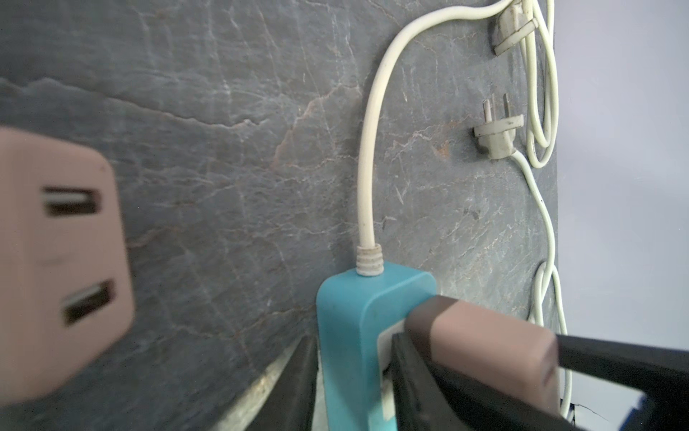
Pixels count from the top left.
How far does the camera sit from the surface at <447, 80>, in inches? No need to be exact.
7
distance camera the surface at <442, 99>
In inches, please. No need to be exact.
7
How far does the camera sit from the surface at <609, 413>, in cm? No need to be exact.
40
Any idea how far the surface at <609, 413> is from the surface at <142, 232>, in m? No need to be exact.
0.67
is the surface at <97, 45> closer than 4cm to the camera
no
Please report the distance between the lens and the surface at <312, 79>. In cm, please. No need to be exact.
11
